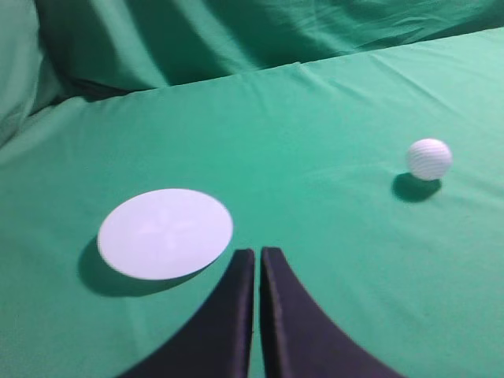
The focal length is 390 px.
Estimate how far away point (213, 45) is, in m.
0.70
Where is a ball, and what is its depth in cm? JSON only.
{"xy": [429, 158], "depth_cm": 35.5}
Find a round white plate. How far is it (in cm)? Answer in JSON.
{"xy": [164, 232], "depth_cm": 35.0}
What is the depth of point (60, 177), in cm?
46.9
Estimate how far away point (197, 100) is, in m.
0.62
